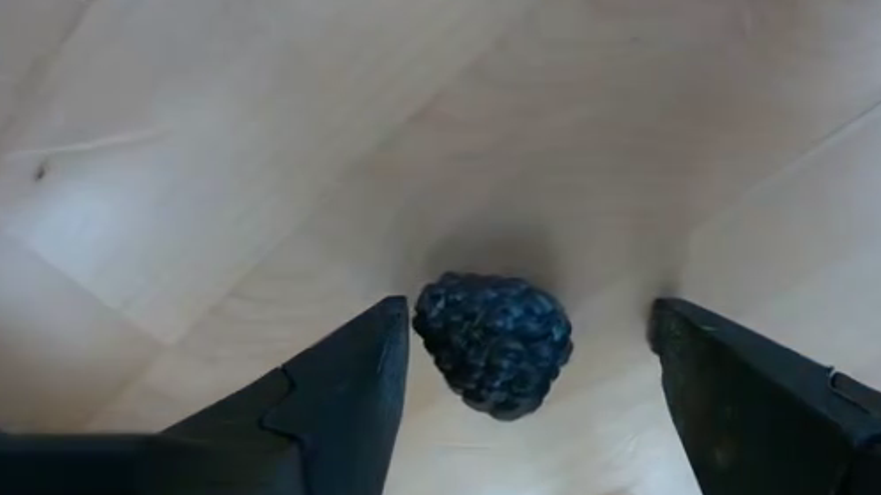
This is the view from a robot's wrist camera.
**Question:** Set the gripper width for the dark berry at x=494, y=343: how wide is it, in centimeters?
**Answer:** about 3 cm

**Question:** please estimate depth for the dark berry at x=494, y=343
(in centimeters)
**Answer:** about 10 cm

